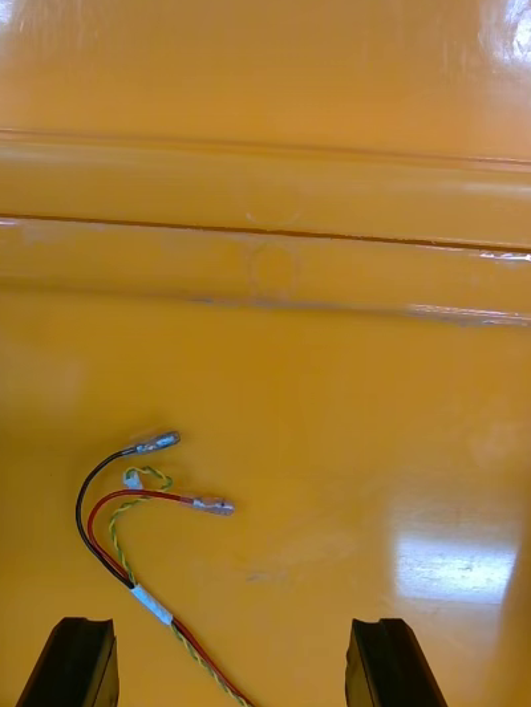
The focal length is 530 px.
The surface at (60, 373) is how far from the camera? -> 0.192 m
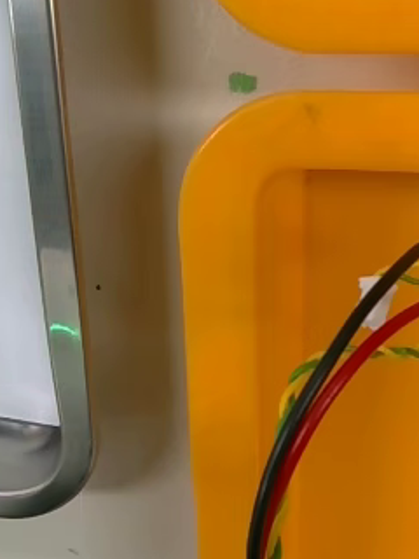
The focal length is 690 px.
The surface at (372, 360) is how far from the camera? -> 0.217 m
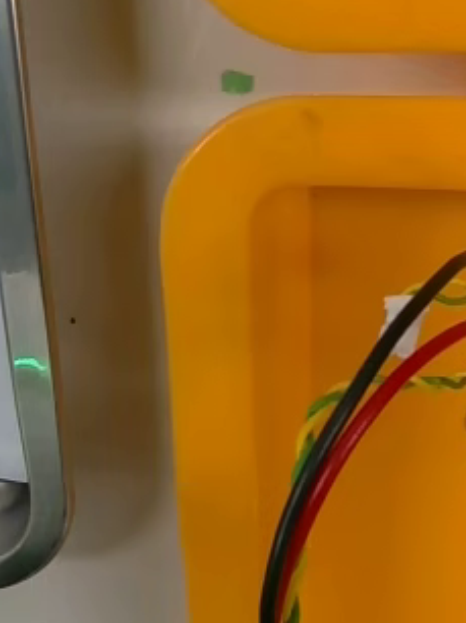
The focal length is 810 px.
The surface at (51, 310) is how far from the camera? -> 0.200 m
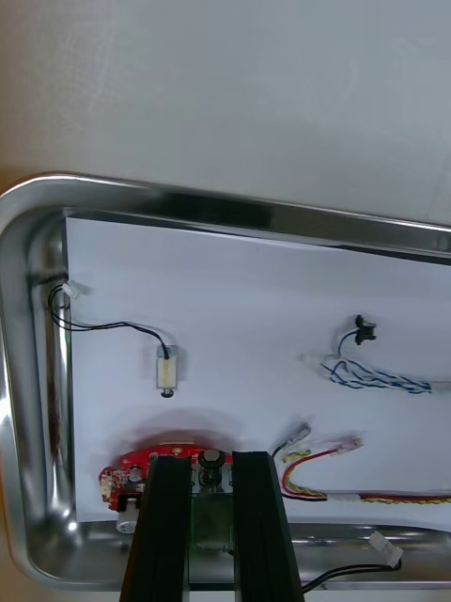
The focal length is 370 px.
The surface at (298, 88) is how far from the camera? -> 0.151 m
